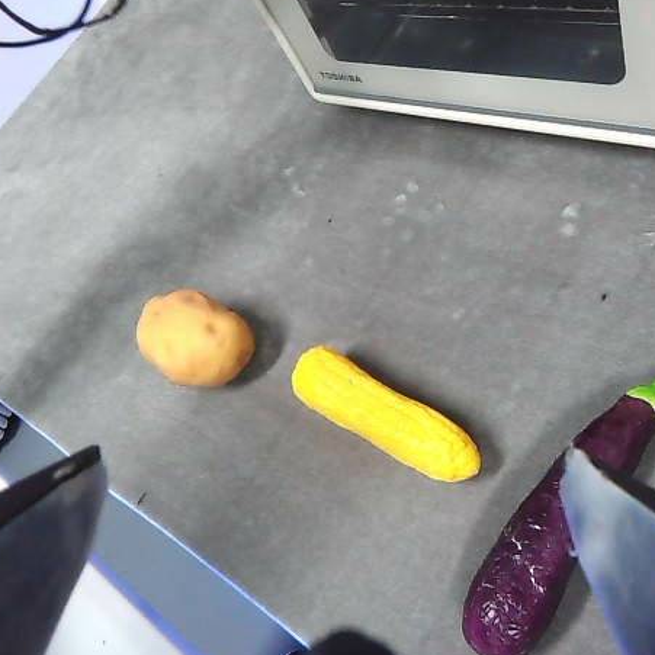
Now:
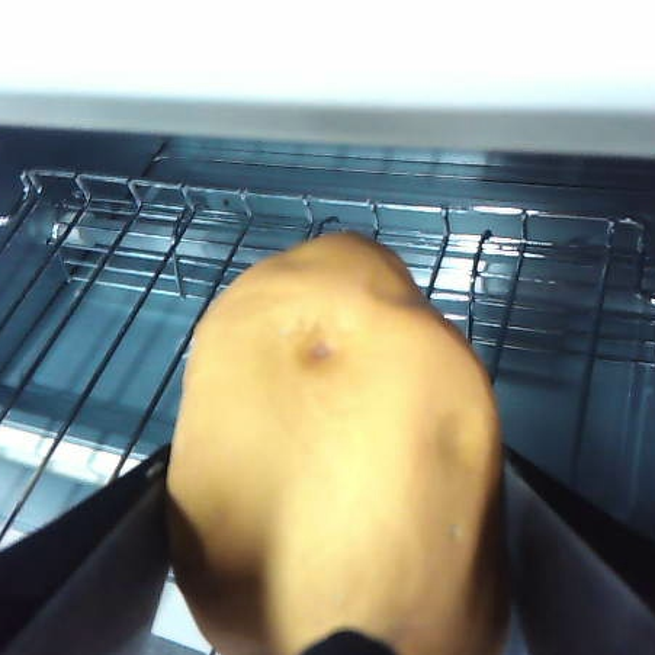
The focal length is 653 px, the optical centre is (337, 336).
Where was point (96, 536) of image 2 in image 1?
on the gripper
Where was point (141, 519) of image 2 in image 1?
on the gripper
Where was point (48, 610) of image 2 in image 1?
on the gripper
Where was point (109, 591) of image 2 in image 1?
on the gripper
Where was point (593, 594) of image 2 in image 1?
on the gripper
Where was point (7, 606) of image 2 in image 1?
on the gripper
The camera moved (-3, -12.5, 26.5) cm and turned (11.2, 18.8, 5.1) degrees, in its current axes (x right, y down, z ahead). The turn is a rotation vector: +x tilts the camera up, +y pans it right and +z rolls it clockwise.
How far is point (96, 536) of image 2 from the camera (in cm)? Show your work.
Match in image 1: it moves with the camera, so can't triangulate
Estimated depth ~ 9.2 cm
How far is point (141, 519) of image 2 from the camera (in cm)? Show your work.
Match in image 1: it moves with the camera, so can't triangulate
Estimated depth ~ 10.4 cm
